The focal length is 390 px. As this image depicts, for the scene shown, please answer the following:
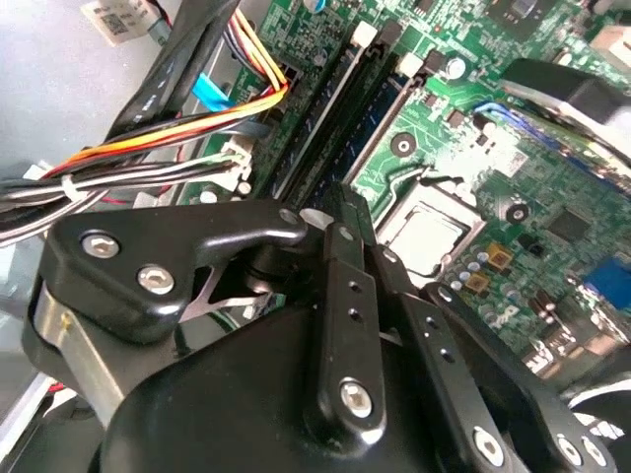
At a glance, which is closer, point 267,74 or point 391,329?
point 391,329

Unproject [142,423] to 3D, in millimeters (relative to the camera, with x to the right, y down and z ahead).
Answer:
(-24, 26, 54)

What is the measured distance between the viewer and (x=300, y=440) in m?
0.062

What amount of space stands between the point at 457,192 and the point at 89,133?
0.184m

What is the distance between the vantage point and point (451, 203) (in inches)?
7.63

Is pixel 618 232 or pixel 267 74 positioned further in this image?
pixel 618 232

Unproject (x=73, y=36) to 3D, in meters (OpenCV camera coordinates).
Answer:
(-0.107, -0.087, 0.171)

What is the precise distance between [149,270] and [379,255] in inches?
2.91

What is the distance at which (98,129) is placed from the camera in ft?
0.624

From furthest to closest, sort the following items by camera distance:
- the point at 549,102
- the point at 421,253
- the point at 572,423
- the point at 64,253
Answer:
the point at 421,253
the point at 549,102
the point at 572,423
the point at 64,253

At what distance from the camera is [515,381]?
0.096 meters

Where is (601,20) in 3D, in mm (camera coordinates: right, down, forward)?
(116, -86, 156)

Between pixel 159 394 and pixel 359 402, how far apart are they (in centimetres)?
3.2

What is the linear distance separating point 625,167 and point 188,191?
0.175 meters

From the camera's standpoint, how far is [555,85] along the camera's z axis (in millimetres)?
116

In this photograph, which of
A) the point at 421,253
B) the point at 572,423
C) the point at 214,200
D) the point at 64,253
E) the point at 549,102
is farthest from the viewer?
the point at 421,253

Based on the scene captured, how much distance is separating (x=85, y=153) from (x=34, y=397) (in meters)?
0.086

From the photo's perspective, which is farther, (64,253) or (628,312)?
(628,312)

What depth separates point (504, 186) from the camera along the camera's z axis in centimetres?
19.5

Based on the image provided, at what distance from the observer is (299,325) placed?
0.086 metres

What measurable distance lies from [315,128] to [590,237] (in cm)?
17.0

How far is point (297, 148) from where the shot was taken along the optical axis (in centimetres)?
16.3

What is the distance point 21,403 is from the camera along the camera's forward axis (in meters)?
0.130
